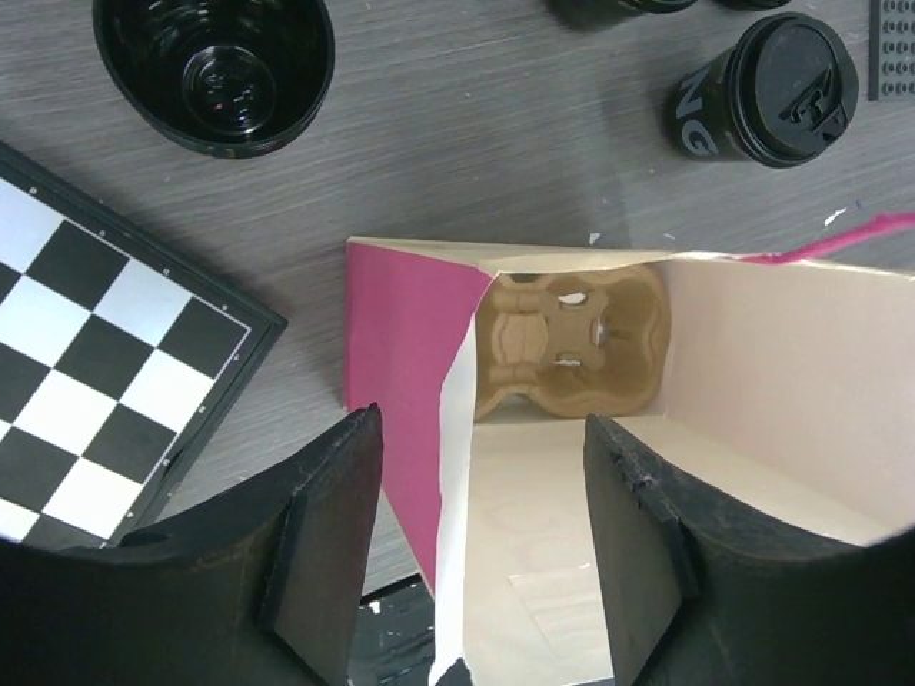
Looking at the image, does the black cup seen at 758,107 sit to the right of the end effector?
yes
gripper has to go right for the checkerboard seen at 76,350?
no
Is the gap between the fingertips and the brown cup carrier seen at 574,327 smaller than 60 cm?
yes
tcp to the checkerboard seen at 76,350 along the approach axis, how far
12.6 cm
Range to the black cup seen at 758,107?
35.6 cm
